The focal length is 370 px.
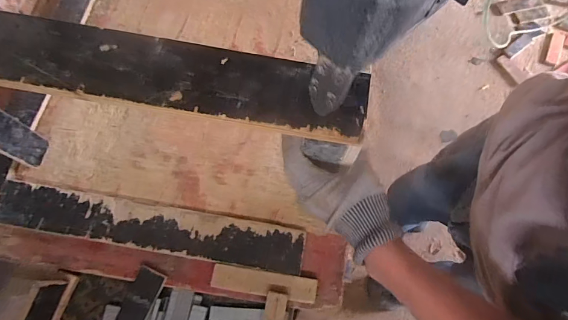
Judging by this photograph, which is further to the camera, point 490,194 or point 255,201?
point 255,201

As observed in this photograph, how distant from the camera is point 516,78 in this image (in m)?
1.477

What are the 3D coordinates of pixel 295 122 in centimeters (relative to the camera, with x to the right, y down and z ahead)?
(1.2, -3.7, 37.0)

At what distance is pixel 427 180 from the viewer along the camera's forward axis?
2.326 feet

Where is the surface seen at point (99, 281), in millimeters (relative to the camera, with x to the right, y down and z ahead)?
(-340, 224, 710)

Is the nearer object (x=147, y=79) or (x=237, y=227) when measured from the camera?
(x=147, y=79)

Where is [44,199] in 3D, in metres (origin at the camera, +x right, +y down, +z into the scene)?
(-0.451, 0.074, 0.731)

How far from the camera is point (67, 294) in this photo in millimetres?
700

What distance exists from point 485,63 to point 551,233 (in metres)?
1.442

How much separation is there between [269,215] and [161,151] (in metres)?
0.260

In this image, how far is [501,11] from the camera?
5.332 ft

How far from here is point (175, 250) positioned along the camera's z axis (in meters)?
0.698

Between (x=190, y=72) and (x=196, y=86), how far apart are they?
17mm

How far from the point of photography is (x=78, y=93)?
0.380m

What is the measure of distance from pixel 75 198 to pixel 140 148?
0.484 ft

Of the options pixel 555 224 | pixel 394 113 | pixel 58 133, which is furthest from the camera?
pixel 394 113

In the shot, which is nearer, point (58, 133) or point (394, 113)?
point (58, 133)

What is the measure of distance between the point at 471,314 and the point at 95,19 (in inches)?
37.46

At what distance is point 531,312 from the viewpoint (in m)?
0.325

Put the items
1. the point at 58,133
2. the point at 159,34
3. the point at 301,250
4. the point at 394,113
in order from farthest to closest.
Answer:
the point at 394,113 > the point at 159,34 > the point at 58,133 > the point at 301,250

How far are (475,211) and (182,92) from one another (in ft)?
1.224

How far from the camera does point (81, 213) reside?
720 millimetres

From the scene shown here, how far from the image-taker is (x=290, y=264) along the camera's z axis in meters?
0.680
